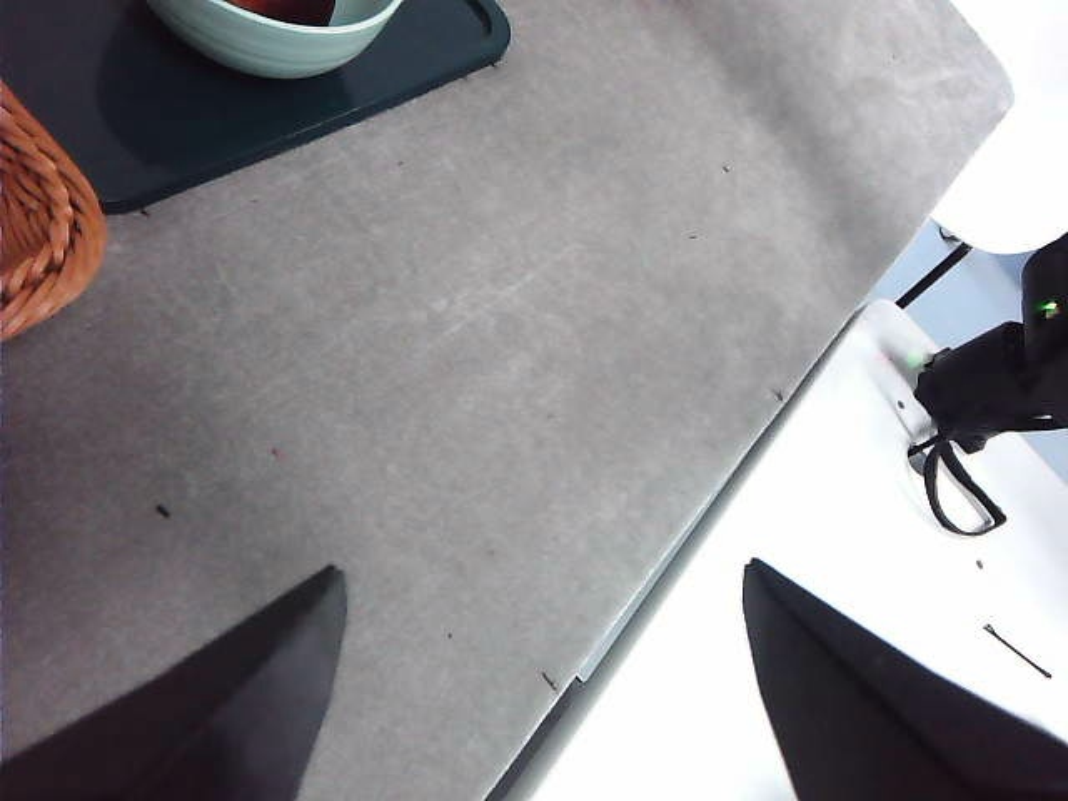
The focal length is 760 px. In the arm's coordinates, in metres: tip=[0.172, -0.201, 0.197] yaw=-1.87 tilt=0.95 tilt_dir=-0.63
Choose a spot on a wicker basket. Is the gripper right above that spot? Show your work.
Wicker basket: at (54, 232)
Where the gripper would land: (337, 718)
Error right in the image ≈ -0.113 m
Error up in the image ≈ 0.118 m
Image right, in the arm's axes = (cos(yaw), sin(yaw)) = (cos(-1.87), sin(-1.87)) = (-0.295, -0.956)
Image up, in the arm's axes = (-sin(yaw), cos(yaw)) = (0.956, -0.295)
Move = error right * image right + error up * image up = -0.113 * (-0.295, -0.956) + 0.118 * (0.956, -0.295) = (0.146, 0.073) m
Target = tip + move = (0.172, -0.201) + (0.146, 0.073) = (0.318, -0.128) m
Length of the move = sqrt(0.146^2 + 0.073^2) = 0.163 m
Lined up (within 0.02 m)? 0.163 >= 0.02, so no
